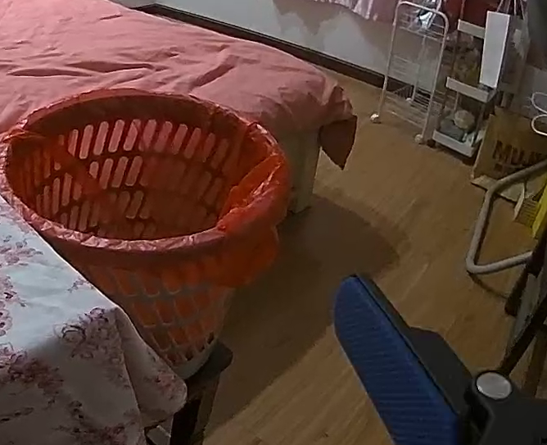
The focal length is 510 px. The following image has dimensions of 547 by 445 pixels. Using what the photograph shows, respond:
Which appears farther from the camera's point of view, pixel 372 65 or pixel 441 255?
pixel 372 65

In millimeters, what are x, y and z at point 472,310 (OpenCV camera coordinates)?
(578, 260, 1349)

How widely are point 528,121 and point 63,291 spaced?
1846mm

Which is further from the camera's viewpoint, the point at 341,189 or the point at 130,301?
the point at 341,189

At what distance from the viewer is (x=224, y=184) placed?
560mm

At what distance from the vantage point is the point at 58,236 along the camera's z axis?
13.46 inches

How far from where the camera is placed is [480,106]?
1985 millimetres

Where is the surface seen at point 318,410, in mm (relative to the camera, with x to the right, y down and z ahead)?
(116, 408, 1048)

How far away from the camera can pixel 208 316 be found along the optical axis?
0.470m

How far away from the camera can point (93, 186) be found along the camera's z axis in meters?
0.567

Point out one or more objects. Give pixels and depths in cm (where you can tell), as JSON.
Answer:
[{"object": "white wire rack", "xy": [415, 64]}, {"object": "bed", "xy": [47, 47], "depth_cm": 132.6}, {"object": "orange slatted basket", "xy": [141, 179], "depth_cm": 59.3}]

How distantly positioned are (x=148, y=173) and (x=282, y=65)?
0.856 metres

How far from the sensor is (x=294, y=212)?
1.596 meters

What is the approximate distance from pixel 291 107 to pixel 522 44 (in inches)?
41.79

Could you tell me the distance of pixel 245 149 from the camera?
20.21 inches

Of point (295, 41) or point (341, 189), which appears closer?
point (341, 189)

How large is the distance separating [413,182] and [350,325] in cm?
182.4

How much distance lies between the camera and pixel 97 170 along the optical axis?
0.561 m
